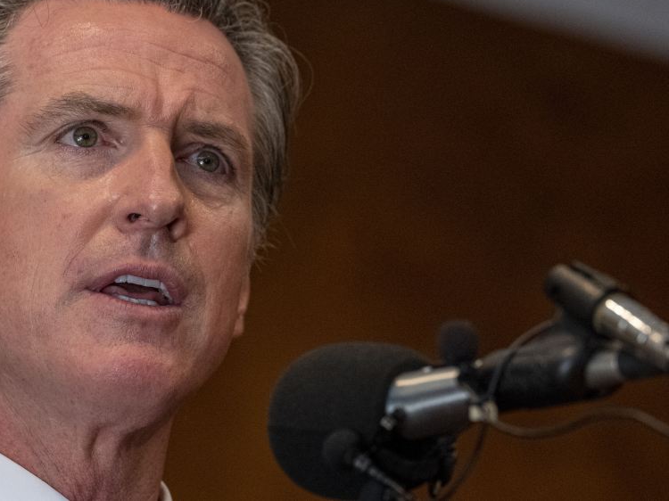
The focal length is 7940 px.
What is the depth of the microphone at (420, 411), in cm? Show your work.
Edge pixels: (267, 431), (664, 372)
Real size parallel to the image plane ≈ 15.6 cm
Size in the image = √((664 - 267)² + (431 - 372)²) = 401 px
Distance = focal length × real size / size in the image = 7940 × 15.6 / 401 = 308.9 cm
